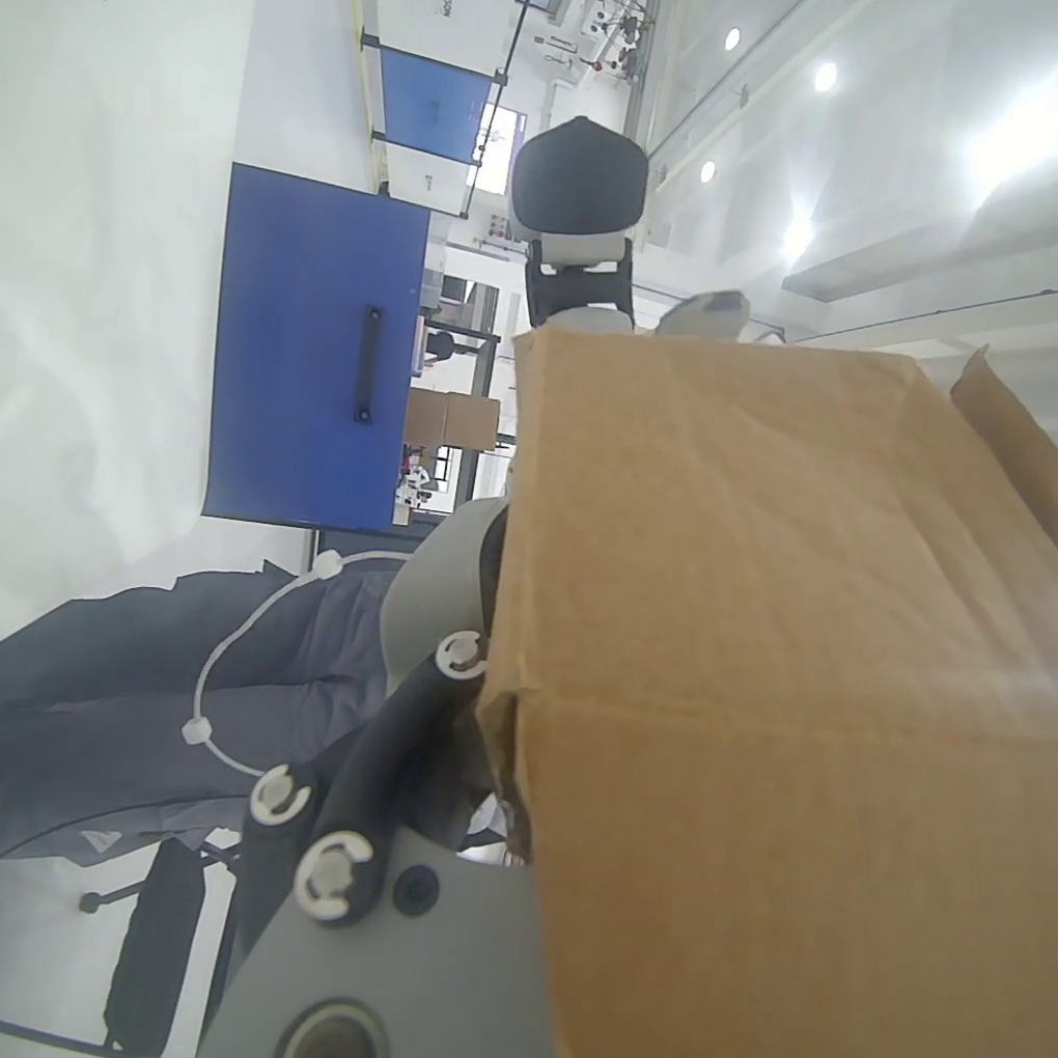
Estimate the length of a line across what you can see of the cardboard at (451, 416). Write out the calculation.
Actual span: about 8.0 cm
Opposite edges: (448, 445), (455, 392)
Span in the image = sqrt((455 - 448)^2 + (445 - 392)^2) = 53 px
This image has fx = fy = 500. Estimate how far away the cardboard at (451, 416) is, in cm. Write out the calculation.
Depth = focal length * actual span / span in the image = 500 * 8.0 / 53 = 75.5 cm
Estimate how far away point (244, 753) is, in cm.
59.4
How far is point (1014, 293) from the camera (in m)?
3.48
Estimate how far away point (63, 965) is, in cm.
124.2
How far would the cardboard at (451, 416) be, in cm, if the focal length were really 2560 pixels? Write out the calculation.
Depth = focal length * actual span / span in the image = 2560 * 8.0 / 53 = 386.4 cm
